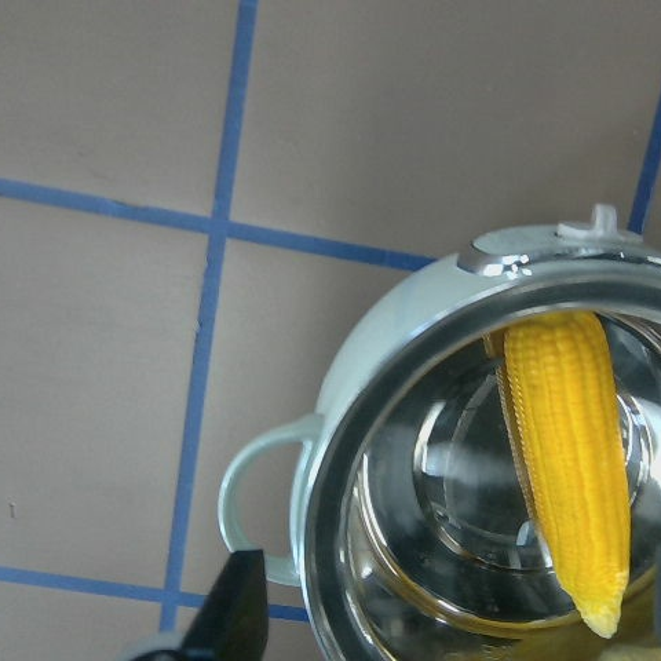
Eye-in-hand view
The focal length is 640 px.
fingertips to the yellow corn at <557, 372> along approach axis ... 14 cm
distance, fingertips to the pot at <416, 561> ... 20 cm
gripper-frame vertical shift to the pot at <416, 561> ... down: 9 cm
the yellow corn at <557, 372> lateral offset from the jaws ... right: 6 cm
